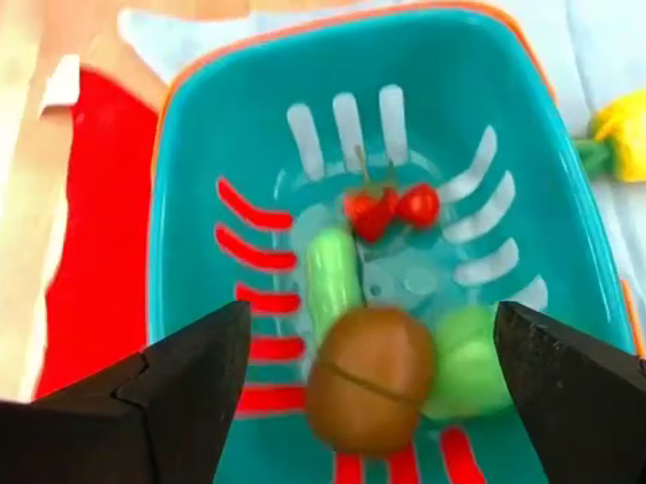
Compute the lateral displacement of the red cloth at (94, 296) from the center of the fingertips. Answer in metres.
left by 0.160

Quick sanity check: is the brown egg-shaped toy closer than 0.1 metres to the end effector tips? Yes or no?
yes

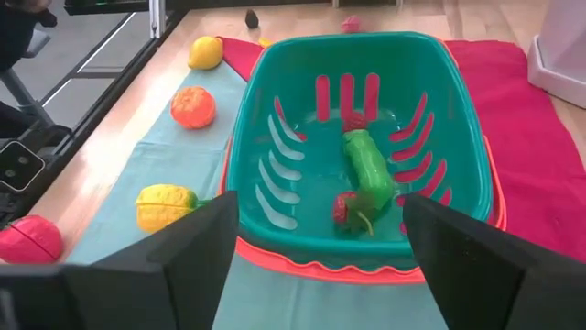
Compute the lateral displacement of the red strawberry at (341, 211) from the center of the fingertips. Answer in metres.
right by 0.032

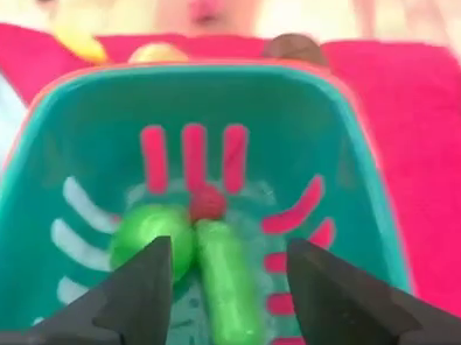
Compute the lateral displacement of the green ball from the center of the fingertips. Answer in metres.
left by 0.031

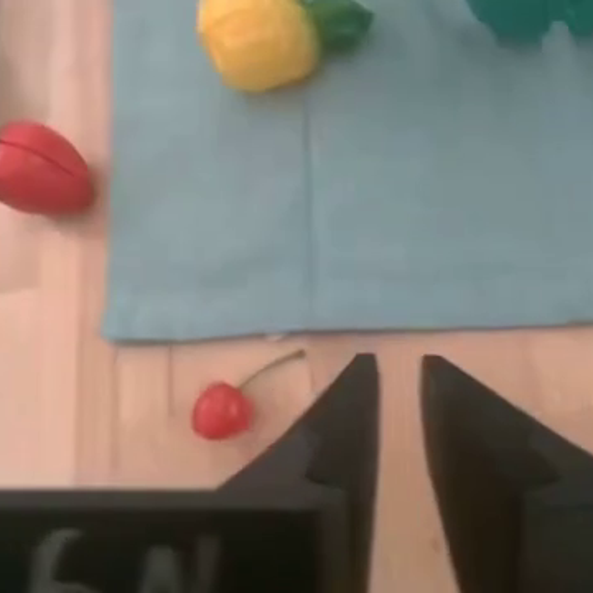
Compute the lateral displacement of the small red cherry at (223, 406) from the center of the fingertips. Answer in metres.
left by 0.066

